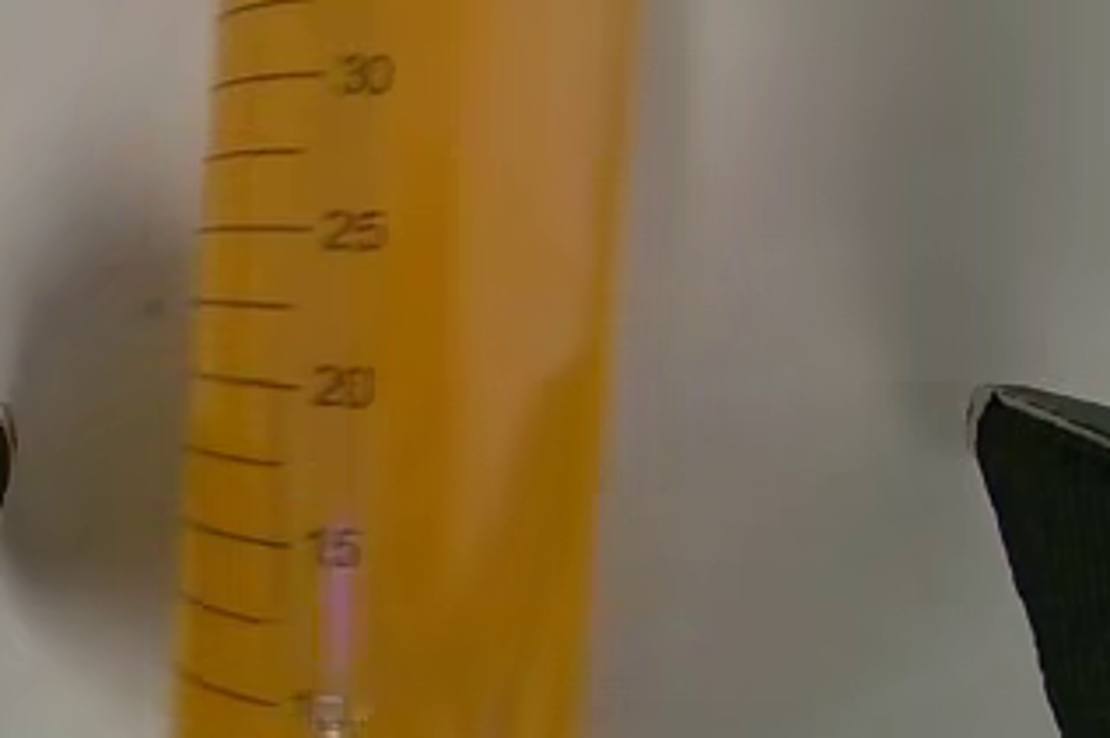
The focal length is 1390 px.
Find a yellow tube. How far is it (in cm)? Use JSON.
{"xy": [404, 260], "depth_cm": 8.8}
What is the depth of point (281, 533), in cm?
9.0
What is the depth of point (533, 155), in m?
0.091
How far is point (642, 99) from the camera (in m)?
0.106
